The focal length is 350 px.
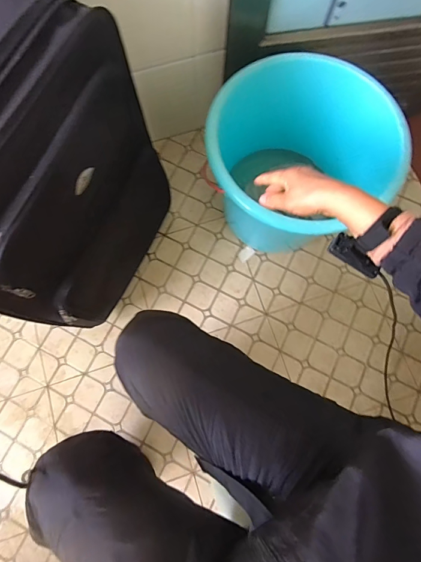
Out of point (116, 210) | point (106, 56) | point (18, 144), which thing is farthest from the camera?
point (116, 210)

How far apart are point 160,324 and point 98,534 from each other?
9.94 inches

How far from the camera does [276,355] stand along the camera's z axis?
0.93m

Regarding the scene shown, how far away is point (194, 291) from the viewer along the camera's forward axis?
3.173ft

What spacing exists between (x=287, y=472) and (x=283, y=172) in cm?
39.1

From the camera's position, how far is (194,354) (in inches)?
20.11

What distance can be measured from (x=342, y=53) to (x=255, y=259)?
26.43 inches

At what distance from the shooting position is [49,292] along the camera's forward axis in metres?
0.55

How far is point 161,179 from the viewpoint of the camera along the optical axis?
0.77m

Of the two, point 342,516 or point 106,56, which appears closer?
point 342,516

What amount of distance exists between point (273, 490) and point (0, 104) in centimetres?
55.4

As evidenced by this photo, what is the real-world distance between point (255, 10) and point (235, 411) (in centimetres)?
72.0

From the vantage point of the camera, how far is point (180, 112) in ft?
3.04

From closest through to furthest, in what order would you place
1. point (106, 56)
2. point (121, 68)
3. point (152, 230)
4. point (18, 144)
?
point (18, 144), point (106, 56), point (121, 68), point (152, 230)

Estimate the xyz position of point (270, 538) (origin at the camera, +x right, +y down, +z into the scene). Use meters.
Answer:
(0.041, 0.175, 0.256)

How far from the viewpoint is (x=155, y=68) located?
822 mm

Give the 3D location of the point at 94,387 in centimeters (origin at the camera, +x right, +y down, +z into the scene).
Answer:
(-30.1, 27.2, 92.0)

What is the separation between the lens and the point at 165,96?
2.915 ft

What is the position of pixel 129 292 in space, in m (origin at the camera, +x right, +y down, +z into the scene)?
(-0.224, 0.030, 0.964)

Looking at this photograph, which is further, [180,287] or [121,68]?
[180,287]

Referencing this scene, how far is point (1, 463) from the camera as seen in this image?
876mm

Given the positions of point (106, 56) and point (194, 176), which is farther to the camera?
point (194, 176)

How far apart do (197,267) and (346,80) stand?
1.861ft
